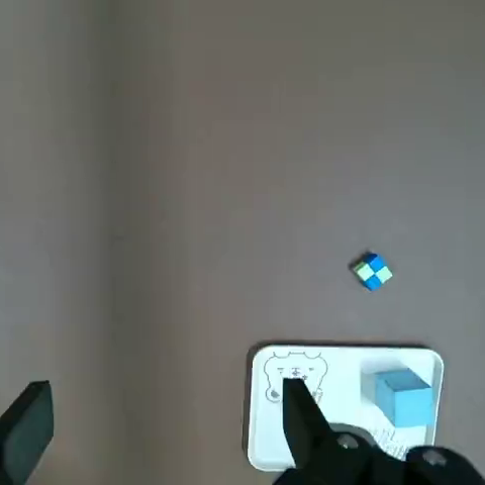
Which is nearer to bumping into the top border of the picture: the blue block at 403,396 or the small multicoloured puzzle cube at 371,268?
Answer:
the small multicoloured puzzle cube
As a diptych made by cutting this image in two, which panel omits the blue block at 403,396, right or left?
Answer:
left
